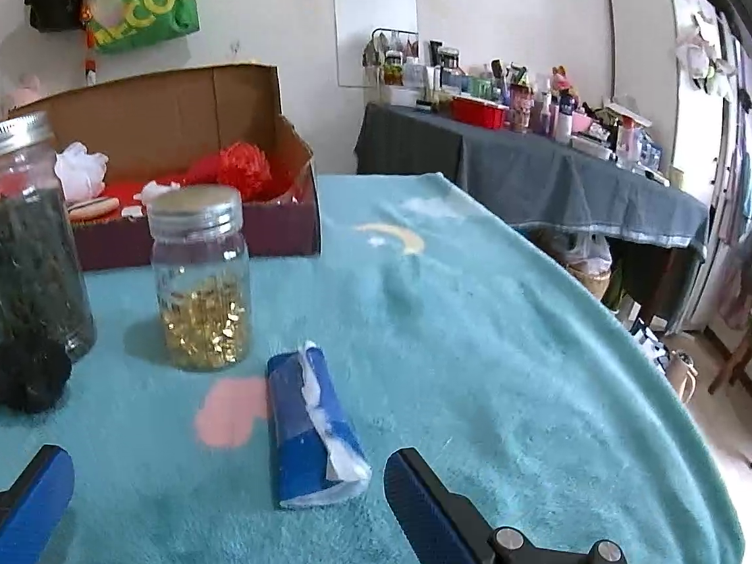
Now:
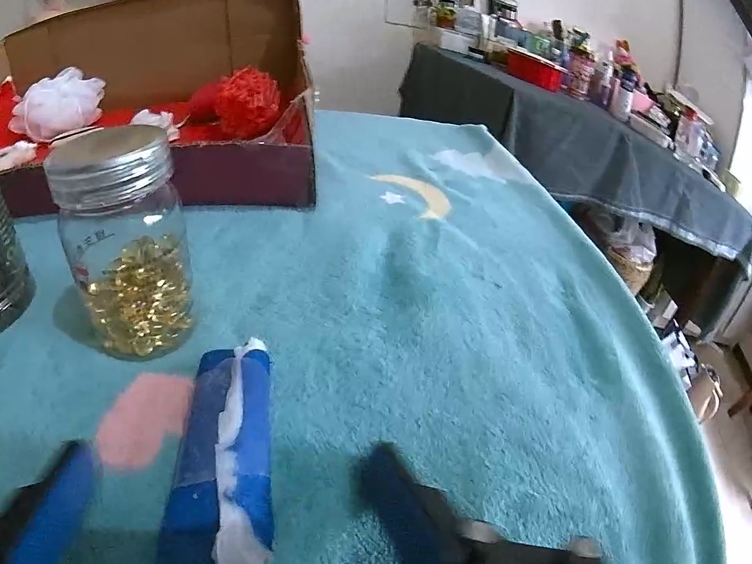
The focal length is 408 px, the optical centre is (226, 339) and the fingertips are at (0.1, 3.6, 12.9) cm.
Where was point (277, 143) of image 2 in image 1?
[290, 202]
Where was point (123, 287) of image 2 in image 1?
[200, 311]
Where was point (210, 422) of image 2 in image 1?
[294, 396]
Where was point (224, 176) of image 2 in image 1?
[246, 232]
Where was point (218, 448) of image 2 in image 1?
[309, 408]
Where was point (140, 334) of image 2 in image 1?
[216, 348]
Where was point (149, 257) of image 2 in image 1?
[224, 285]
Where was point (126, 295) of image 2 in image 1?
[203, 318]
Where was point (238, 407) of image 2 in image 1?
[314, 381]
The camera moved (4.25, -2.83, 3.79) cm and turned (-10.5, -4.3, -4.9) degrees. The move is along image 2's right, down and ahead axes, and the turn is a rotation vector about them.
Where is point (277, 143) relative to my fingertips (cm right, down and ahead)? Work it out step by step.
In image 1: (290, 202)
Lens distortion: significant, but it mostly cancels in the depth
Without the rotation = (290, 202) rotated by (10.5, 4.3, 4.9) degrees = (345, 117)
Shift in x = 345 − 277 = 68 px
Pixels from centre = 345 − 226 = 119 px
Depth = (focal length × move right − pixels from centre × move ahead) / shift = (408 × 4.25 − 119 × 3.79) / 68 = (1734 − 451.01) / 68 = 1282.99 / 68 = 18.9 cm
Right of the camera ≈ 2.6 cm
Down from the camera ≈ -10.0 cm
Offset = (right, down, depth) − fingertips = (2.6, -10.0, 18.9) − (0.1, 3.6, 12.9) = (2.5, -13.6, 6.0) cm
Between the fingers? no
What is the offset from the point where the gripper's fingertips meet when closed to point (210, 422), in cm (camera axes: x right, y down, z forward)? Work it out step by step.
In image 1: (294, 396)
Lens distortion: small
Without the rotation = (294, 396) rotated by (10.5, 4.3, 4.9) degrees = (323, 328)
Shift in x = 323 − 210 = 113 px
Pixels from centre = 323 − 226 = 97 px
Depth = (focal length × move right − pixels from centre × move ahead) / shift = (408 × 4.25 − 97 × 3.79) / 113 = (1734 − 367.63) / 113 = 1366.37 / 113 = 12.1 cm
Right of the camera = (x − centre x) × depth / focal length = (210 − 226) × 12.1 / 408 = -0.5 cm
Down from the camera = (y − centre y) × depth / focal length = (422 − 339) × 12.1 / 408 = 2.5 cm
Offset = (right, down, depth) − fingertips = (-0.5, 2.5, 12.1) − (0.1, 3.6, 12.9) = (-0.6, -1.1, -0.8) cm
Between the fingers? maybe
